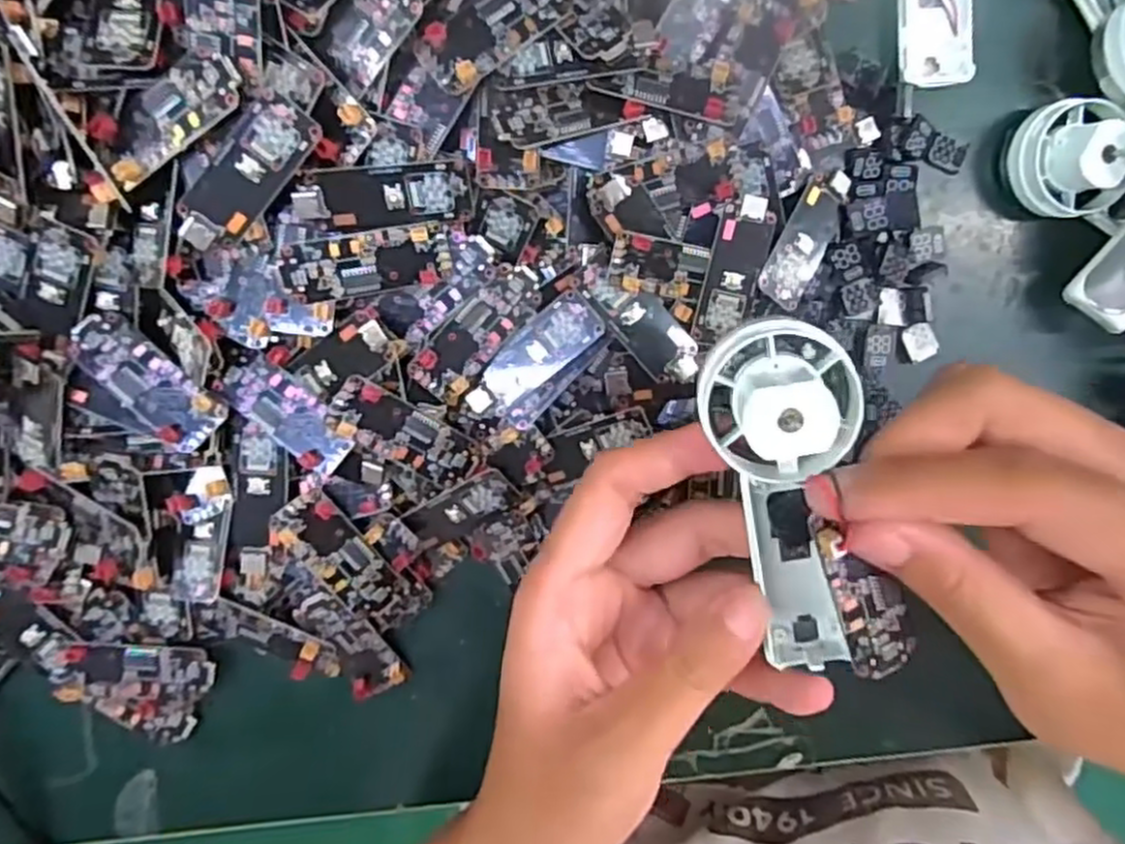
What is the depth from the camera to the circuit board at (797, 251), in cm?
26.0
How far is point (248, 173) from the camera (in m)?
0.21
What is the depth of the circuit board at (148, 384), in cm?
23.3
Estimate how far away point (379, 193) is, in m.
0.22
